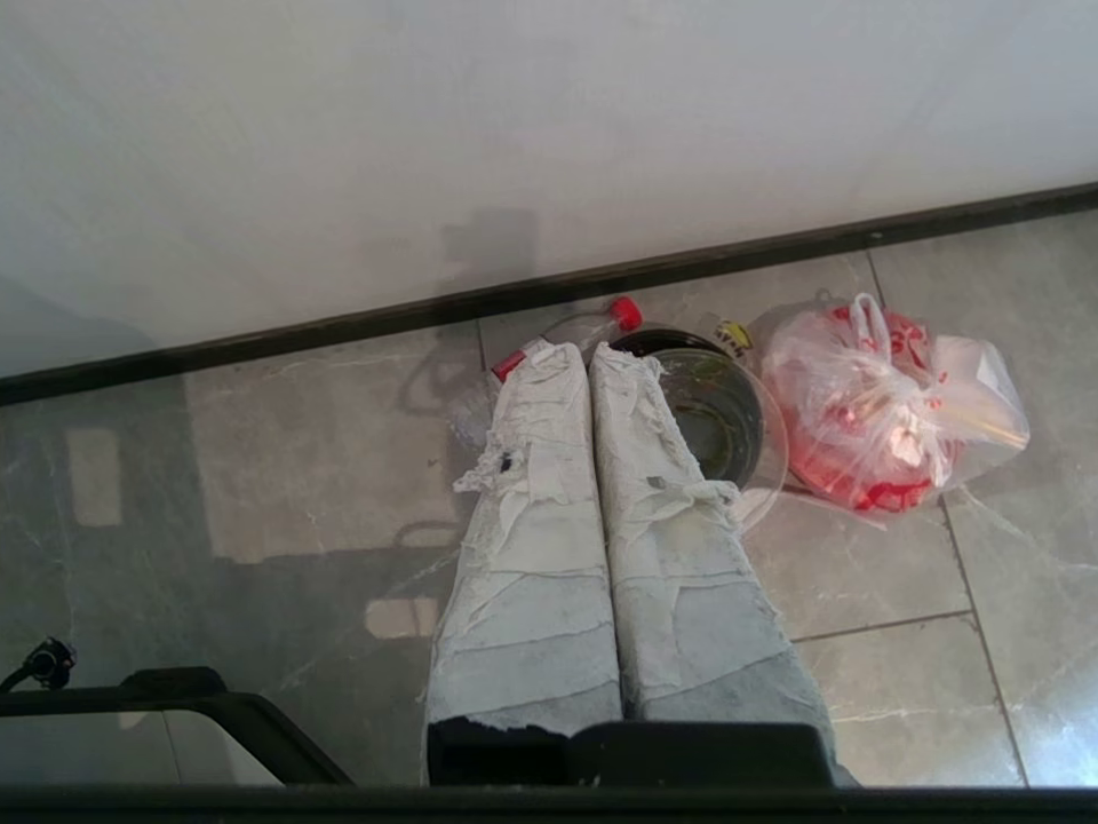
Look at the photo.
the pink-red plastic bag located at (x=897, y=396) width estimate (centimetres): 19
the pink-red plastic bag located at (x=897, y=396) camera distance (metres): 0.61
